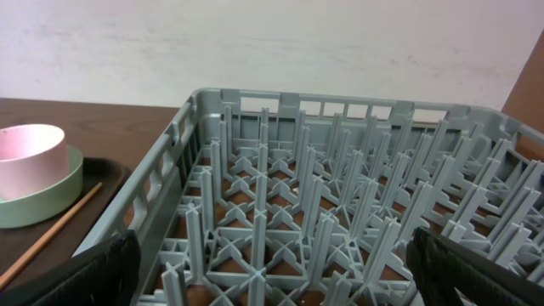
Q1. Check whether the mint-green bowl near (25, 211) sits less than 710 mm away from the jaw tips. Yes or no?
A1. Yes.

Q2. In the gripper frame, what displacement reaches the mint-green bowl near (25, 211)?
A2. 249 mm to the left; 99 mm down; 154 mm forward.

